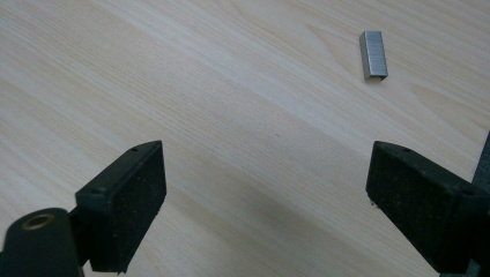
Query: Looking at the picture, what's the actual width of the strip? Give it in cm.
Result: around 1.4 cm
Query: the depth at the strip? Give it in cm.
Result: around 17.5 cm
